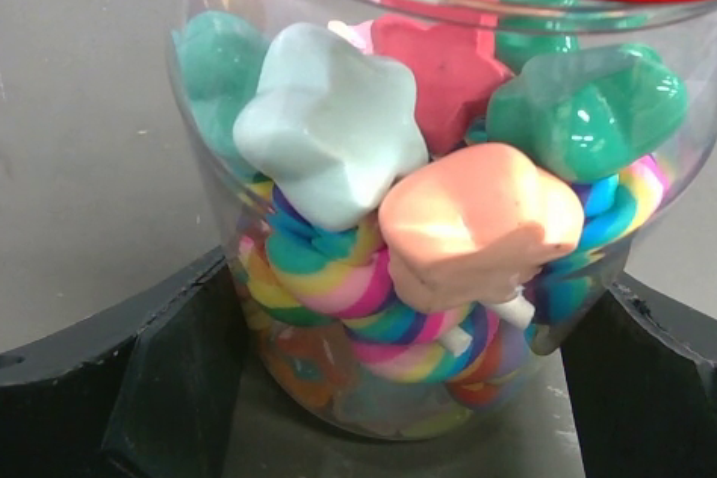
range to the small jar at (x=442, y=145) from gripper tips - 8.5 centimetres
